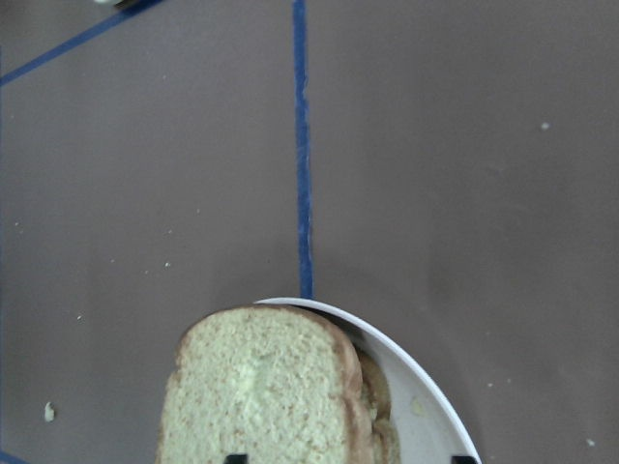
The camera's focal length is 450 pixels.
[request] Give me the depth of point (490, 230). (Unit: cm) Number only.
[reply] 21.2
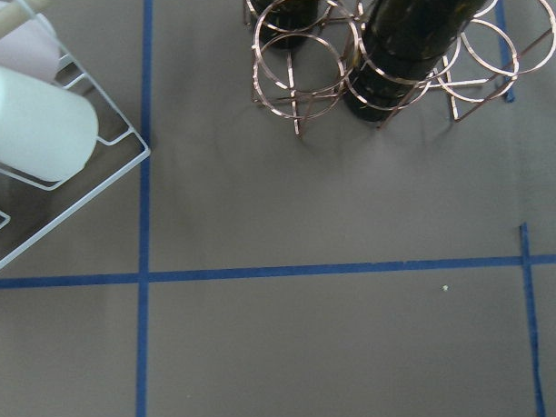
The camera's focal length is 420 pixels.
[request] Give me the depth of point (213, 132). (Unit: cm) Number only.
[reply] 44.7
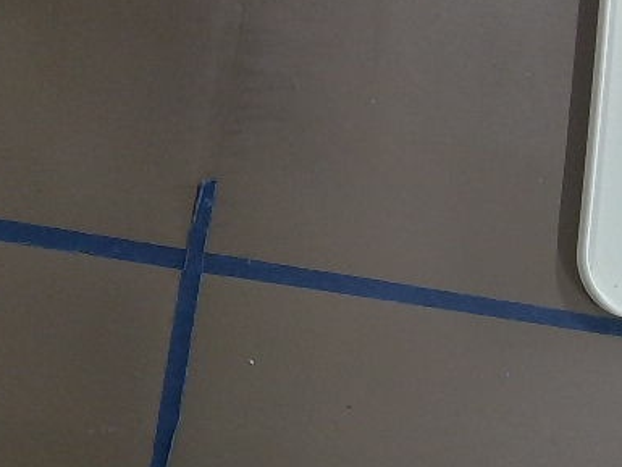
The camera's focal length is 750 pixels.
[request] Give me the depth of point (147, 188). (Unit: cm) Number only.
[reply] 36.1
